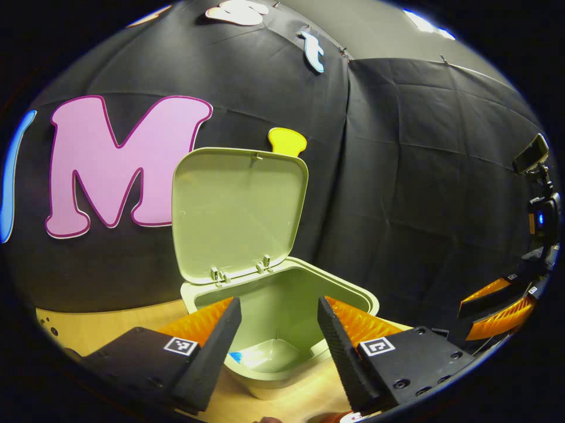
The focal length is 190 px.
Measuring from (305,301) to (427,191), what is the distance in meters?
0.708

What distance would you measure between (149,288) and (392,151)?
41.38 inches

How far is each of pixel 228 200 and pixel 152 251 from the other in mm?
269

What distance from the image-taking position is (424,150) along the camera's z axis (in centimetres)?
61.7

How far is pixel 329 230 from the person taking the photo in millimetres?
806

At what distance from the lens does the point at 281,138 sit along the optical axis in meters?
0.502

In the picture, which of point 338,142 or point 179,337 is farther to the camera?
point 338,142

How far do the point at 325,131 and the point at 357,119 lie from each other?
0.896 feet

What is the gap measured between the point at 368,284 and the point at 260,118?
2.825 ft

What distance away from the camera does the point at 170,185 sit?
32.4cm

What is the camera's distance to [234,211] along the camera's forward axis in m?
0.237

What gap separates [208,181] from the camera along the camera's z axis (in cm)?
20.0

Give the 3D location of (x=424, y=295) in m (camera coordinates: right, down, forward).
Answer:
(0.638, 0.415, 0.579)

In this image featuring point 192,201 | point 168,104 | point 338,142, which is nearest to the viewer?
point 192,201

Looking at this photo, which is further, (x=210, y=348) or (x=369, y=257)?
(x=369, y=257)

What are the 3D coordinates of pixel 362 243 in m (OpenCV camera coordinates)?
(0.353, 0.159, 0.770)

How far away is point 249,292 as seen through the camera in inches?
11.39

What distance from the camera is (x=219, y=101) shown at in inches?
13.38

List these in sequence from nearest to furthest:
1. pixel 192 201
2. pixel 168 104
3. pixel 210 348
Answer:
pixel 210 348
pixel 192 201
pixel 168 104

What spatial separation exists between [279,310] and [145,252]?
0.325m

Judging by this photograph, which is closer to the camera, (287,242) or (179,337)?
(179,337)

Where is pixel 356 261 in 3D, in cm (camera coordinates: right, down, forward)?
(33.7, 25.2, 77.6)

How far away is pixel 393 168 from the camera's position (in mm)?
714
